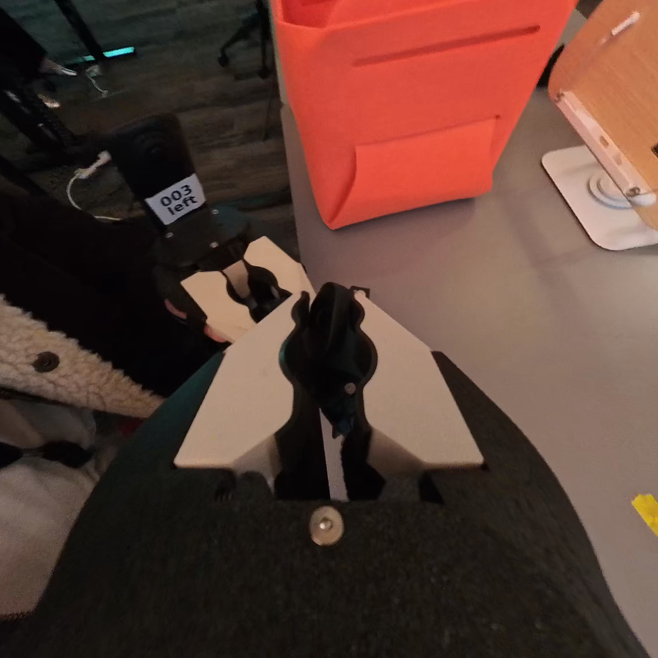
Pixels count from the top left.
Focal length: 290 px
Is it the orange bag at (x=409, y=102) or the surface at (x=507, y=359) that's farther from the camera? surface at (x=507, y=359)
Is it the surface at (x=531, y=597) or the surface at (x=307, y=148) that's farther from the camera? surface at (x=307, y=148)
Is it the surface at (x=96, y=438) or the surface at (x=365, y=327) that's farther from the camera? surface at (x=96, y=438)
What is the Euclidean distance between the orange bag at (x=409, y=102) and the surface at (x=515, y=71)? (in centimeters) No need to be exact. 12
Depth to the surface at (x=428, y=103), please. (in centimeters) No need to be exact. 34
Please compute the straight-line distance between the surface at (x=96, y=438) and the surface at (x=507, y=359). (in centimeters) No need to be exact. 50
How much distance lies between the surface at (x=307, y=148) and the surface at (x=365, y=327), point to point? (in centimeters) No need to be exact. 38
